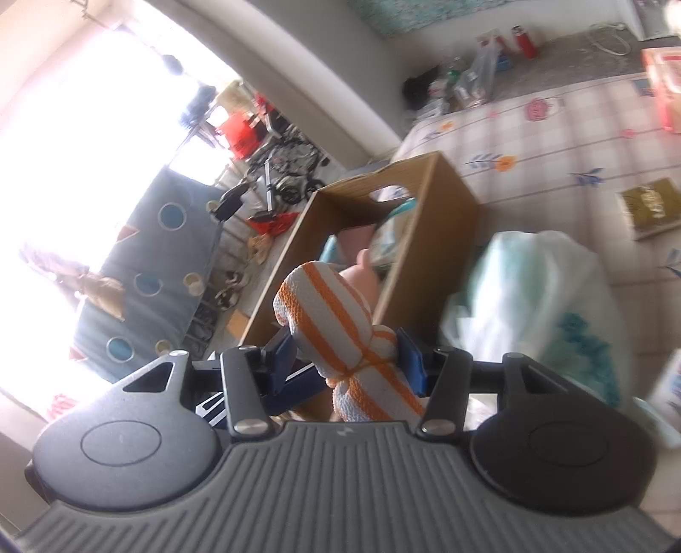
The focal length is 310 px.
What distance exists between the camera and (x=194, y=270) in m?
2.312

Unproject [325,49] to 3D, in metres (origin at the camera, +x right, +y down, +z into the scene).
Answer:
(-0.102, -1.076, 1.400)

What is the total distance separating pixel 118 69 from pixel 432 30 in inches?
101.05

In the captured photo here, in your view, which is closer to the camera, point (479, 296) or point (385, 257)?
point (479, 296)

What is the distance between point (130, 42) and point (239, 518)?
3.425 metres

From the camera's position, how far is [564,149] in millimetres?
369

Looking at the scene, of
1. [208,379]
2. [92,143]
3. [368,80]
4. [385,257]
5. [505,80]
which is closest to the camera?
[208,379]

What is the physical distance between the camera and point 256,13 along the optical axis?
1.174 m

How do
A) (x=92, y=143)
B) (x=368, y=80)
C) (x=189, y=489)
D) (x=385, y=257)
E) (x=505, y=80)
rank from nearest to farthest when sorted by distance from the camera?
(x=189, y=489) → (x=385, y=257) → (x=505, y=80) → (x=368, y=80) → (x=92, y=143)

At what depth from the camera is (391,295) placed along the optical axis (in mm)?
325

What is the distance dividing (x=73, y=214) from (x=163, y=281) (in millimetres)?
951

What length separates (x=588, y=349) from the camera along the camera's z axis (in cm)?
18.2

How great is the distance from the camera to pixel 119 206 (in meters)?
2.024

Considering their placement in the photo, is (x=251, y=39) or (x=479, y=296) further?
(x=251, y=39)

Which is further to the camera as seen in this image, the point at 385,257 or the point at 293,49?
the point at 293,49

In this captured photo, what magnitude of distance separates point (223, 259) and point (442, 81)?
205.3 centimetres

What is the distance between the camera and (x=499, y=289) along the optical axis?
0.768 feet

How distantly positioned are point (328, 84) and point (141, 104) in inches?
69.01

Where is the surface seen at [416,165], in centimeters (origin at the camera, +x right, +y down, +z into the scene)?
(10.2, -13.2, 43.4)

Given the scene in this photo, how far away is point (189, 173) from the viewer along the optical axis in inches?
92.15

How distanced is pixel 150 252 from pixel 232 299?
0.743m

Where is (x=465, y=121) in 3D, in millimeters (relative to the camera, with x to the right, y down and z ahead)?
(249, -283, 585)

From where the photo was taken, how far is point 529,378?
0.072 m
